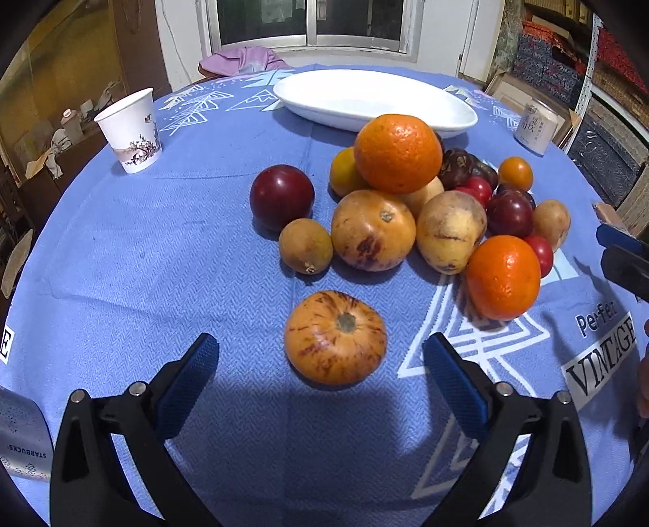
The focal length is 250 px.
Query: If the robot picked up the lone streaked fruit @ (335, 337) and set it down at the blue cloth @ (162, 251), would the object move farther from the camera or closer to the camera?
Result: Farther.
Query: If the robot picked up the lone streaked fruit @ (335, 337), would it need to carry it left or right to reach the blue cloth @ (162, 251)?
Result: Left.
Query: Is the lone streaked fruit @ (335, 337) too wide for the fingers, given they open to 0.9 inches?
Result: Yep.
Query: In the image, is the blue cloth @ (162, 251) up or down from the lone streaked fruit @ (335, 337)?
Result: Up.
